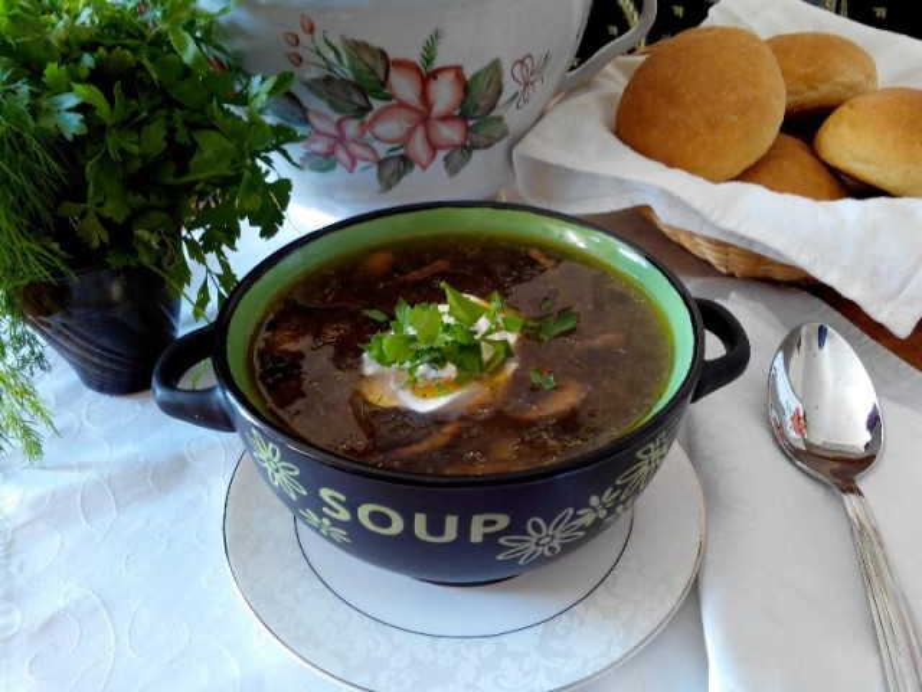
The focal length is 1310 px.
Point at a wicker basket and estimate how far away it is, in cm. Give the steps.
Position in the image: (732, 255)
Opposite edges: (647, 214), (813, 281)
Apparent span = √((813 − 647)² + (281 − 214)²) = 179 px
True span ≈ 7.6 cm
Depth = focal length × true span / apparent span = 1310 × 7.6 / 179 = 55.6 cm
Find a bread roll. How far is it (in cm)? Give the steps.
Position in the image: (705, 103)
Opposite edges: (615, 133), (781, 77)
Apparent span = √((781 − 615)² + (133 − 77)²) = 175 px
True span ≈ 7.7 cm
Depth = focal length × true span / apparent span = 1310 × 7.7 / 175 = 57.6 cm
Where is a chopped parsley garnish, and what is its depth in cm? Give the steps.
Position in the image: (457, 335)
Opposite edges: (362, 346), (575, 325)
Apparent span = √((575 − 362)² + (346 − 325)²) = 214 px
True span ≈ 6.6 cm
Depth = focal length × true span / apparent span = 1310 × 6.6 / 214 = 40.4 cm
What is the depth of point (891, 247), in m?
0.509
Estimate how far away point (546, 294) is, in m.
0.442
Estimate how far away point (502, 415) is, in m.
0.395
